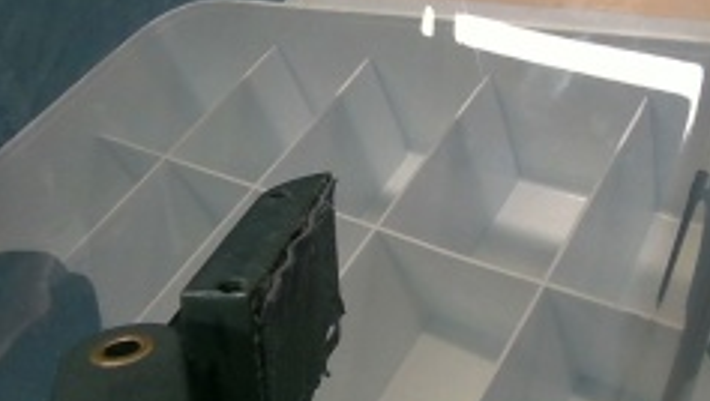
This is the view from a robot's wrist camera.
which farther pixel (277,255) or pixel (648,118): pixel (648,118)
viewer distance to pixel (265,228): 3.5 in
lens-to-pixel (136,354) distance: 2.8 in
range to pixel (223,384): 2.9 in
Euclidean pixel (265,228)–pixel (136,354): 1.0 in
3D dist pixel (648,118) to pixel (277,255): 6.2 in
